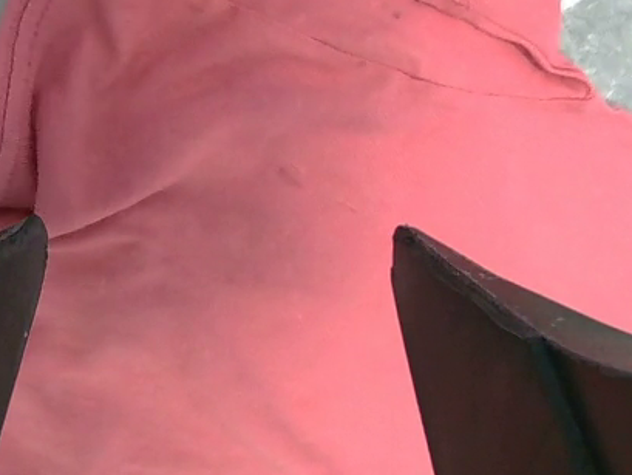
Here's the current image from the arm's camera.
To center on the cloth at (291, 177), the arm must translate right.
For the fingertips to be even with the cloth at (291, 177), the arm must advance 6.5 centimeters.
